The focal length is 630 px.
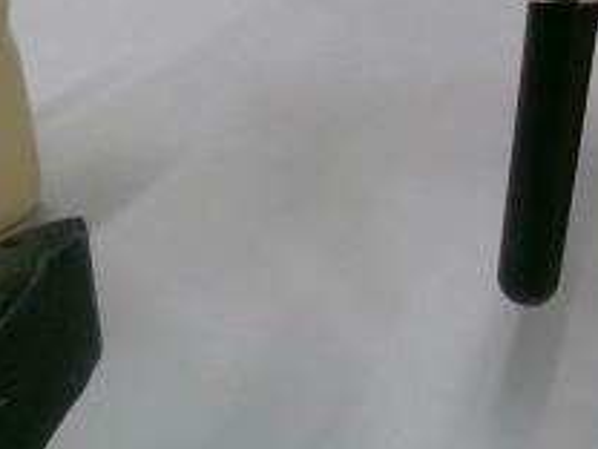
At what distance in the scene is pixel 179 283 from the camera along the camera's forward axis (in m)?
0.240

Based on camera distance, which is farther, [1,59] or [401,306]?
[401,306]

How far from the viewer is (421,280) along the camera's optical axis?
254 mm

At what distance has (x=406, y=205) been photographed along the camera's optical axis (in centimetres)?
28.9

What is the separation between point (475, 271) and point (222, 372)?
115 millimetres

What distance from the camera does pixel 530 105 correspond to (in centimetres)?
14.5

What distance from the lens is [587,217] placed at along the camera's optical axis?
29.7 centimetres

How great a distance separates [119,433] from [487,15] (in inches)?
16.02

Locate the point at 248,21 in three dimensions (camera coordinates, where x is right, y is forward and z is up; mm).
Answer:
(-33, 413, 136)

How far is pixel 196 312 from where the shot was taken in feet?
0.755

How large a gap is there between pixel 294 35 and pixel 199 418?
0.279 m

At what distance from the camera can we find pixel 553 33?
0.451 feet

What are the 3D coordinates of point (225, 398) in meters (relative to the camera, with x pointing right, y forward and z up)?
(-0.023, 0.206, -0.056)

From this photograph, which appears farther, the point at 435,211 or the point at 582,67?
the point at 435,211

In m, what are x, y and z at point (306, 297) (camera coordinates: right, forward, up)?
(0.003, 0.241, -0.028)

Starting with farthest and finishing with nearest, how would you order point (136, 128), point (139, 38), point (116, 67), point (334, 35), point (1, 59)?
point (334, 35)
point (139, 38)
point (116, 67)
point (136, 128)
point (1, 59)

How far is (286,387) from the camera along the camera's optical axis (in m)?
0.211

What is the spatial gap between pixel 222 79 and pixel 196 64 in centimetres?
2.2

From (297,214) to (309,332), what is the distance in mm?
64

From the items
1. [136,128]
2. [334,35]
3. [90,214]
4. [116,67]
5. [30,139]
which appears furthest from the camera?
[334,35]

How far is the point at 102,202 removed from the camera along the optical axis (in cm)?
26.8

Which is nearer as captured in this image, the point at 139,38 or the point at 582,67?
the point at 582,67
